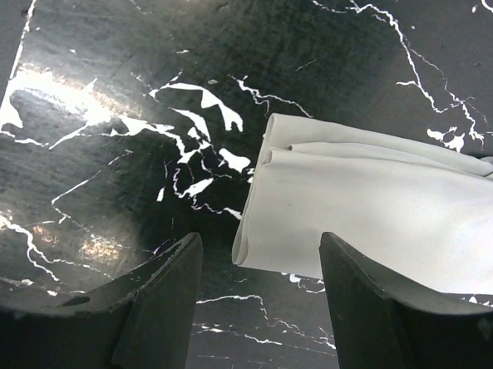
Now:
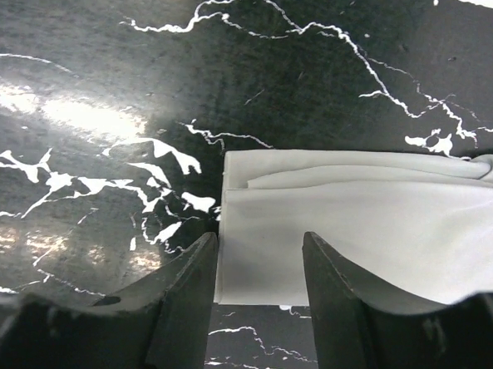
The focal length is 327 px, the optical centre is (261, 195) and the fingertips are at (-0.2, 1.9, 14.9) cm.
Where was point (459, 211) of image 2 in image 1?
[465, 203]
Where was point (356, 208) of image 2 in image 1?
[380, 186]
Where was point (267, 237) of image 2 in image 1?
[295, 206]
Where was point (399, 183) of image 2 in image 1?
[420, 169]
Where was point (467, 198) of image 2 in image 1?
[475, 191]
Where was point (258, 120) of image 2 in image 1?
[306, 88]
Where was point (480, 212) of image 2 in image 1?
[482, 206]
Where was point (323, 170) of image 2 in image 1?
[357, 147]
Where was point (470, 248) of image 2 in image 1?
[467, 239]
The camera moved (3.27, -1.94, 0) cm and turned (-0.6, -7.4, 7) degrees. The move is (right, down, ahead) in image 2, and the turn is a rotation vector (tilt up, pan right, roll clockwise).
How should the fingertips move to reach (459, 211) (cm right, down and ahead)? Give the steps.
Match in image 1: (465, 203)
Lens distortion: small
With the camera's turn undone = (465, 203) rotated by (0.6, 7.4, -7) degrees = (528, 170)
Shift in x = 528 - 459 = 69 px
Pixels from centre = 528 - 261 = 267 px
Depth = (focal length · move right - pixels from centre · move ahead) / shift = (327 · 3.27 - 267 · 0) / 69 = (1069.29 - 0) / 69 = 1069.29 / 69 = 15.5 cm
Right of the camera = (x - centre x) · depth / focal length = (459 - 261) · 15.5 / 327 = 9.4 cm
Down from the camera = (y - centre y) · depth / focal length = (211 - 195) · 15.5 / 327 = 0.8 cm
From the fingertips = (right, down, depth) - fingertips = (9.4, 0.8, 15.5) - (-0.2, 1.9, 14.9) = (9.6, -1.1, 0.6) cm
Between the fingers? no
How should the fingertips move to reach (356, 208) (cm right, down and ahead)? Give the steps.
Match in image 1: (380, 186)
Lens distortion: small
With the camera's turn undone = (380, 186) rotated by (0.6, 7.4, -7) degrees = (428, 164)
Shift in x = 428 - 356 = 72 px
Pixels from centre = 428 - 261 = 167 px
Depth = (focal length · move right - pixels from centre · move ahead) / shift = (327 · 3.27 - 167 · 0) / 72 = (1069.29 - 0) / 72 = 1069.29 / 72 = 14.9 cm
Right of the camera = (x - centre x) · depth / focal length = (356 - 261) · 14.9 / 327 = 4.3 cm
Down from the camera = (y - centre y) · depth / focal length = (208 - 195) · 14.9 / 327 = 0.6 cm
From the fingertips = (right, down, depth) - fingertips = (4.3, 0.6, 14.9) - (-0.2, 1.9, 14.9) = (4.5, -1.3, 0.0) cm
Between the fingers? maybe
